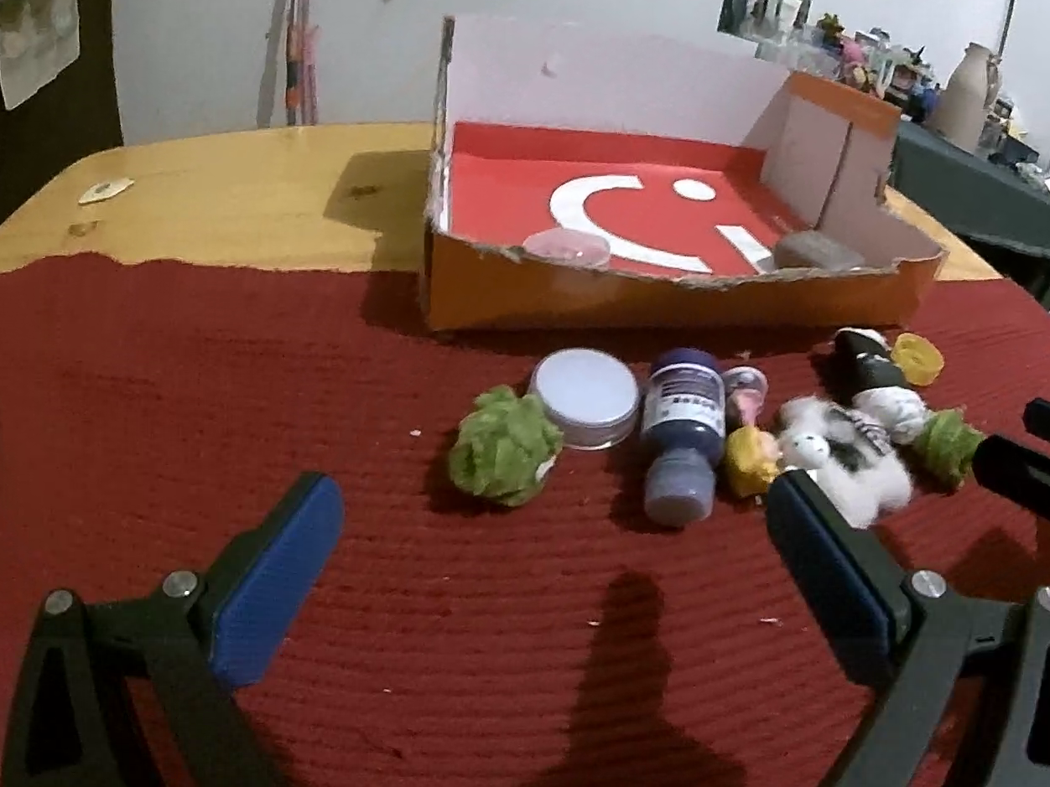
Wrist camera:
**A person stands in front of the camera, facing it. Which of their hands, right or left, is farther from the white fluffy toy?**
right

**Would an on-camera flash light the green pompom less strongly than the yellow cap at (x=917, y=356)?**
no

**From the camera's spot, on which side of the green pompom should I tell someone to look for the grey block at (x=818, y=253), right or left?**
right

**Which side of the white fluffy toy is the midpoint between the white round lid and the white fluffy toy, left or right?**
left

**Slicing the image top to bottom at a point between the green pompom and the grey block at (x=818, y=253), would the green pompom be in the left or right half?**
left

